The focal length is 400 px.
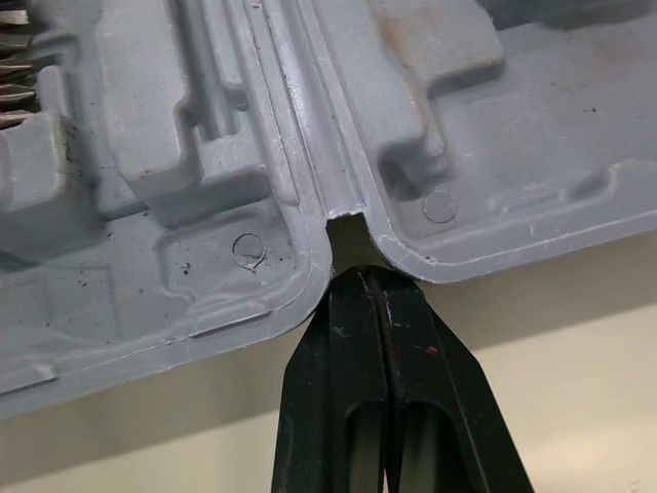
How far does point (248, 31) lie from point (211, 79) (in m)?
0.014

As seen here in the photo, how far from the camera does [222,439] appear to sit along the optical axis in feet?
0.340

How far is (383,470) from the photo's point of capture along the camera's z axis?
61 mm

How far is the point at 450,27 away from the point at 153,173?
0.083 metres

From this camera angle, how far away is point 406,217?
0.098m

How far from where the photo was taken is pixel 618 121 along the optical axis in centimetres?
10.5

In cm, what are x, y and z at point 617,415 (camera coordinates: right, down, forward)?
(7.1, 4.2, 9.8)

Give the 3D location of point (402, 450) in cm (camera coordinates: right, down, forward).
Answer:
(1.1, 3.1, 6.1)

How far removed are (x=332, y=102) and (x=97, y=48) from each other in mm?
70

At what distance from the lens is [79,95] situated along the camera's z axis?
0.106 m

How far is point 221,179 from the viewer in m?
0.093

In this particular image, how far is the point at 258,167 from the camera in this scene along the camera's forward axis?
9.1cm

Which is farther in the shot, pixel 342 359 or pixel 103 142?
pixel 103 142

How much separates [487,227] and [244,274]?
5.6cm

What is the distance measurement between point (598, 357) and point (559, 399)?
0.014 meters

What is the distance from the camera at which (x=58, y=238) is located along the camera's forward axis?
9.9 centimetres

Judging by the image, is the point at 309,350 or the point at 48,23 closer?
the point at 309,350

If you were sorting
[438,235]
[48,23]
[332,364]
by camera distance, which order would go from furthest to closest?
[48,23], [438,235], [332,364]

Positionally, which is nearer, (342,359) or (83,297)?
(342,359)

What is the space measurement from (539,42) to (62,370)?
14.0cm

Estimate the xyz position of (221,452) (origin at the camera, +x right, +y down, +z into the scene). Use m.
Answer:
(-0.028, 0.053, 0.103)

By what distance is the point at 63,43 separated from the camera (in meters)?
0.111

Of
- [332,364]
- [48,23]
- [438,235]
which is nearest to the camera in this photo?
[332,364]
